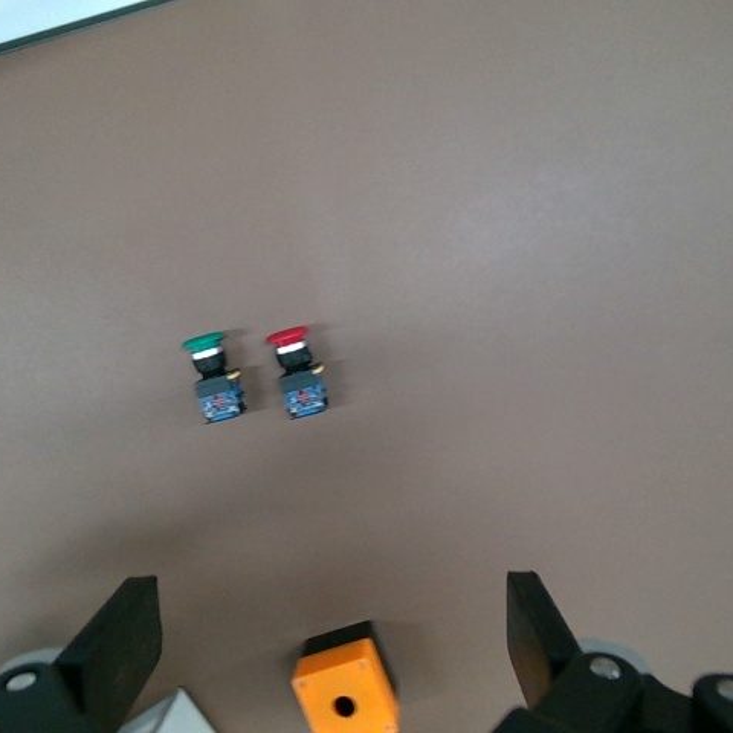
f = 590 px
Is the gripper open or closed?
It is open.
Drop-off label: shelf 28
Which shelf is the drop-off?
Shelf 28
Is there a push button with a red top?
Yes, there is a push button with a red top.
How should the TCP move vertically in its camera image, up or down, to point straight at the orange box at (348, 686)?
down
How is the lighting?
The lighting is soft and fairly even, with faint shadows on the surface.
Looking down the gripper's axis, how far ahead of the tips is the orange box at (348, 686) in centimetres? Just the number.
33.1
